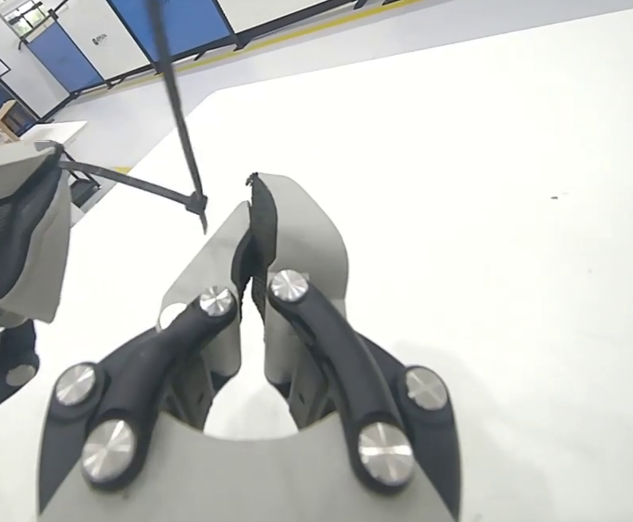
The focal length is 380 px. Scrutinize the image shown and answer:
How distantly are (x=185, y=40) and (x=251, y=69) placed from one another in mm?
1139

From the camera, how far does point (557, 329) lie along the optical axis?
0.205 meters

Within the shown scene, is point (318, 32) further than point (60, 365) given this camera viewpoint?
Yes

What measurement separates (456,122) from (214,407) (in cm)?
29.5

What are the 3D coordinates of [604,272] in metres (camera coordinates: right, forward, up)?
(0.144, 0.212, -0.002)

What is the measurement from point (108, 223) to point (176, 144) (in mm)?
170

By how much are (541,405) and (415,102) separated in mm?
277

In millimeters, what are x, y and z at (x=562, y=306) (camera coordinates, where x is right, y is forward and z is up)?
(121, 210, -19)

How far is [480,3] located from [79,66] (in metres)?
4.209

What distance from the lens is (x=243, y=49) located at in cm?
258.2

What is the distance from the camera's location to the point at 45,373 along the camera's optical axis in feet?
1.075

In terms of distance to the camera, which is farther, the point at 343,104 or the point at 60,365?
the point at 343,104

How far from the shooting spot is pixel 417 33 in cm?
172.0

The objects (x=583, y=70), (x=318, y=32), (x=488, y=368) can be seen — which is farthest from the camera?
(x=318, y=32)

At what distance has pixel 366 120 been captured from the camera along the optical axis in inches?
14.58

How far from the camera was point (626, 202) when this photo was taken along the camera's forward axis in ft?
0.751

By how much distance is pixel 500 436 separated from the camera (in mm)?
189

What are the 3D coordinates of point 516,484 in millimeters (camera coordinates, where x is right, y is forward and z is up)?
(79, 178, -88)

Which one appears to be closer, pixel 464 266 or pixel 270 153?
pixel 464 266

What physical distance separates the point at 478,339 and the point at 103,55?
460.1 cm

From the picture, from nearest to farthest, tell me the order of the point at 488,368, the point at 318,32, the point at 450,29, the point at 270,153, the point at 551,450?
the point at 551,450 < the point at 488,368 < the point at 270,153 < the point at 450,29 < the point at 318,32

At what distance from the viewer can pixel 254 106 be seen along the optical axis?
502 millimetres

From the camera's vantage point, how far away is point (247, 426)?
0.752 feet
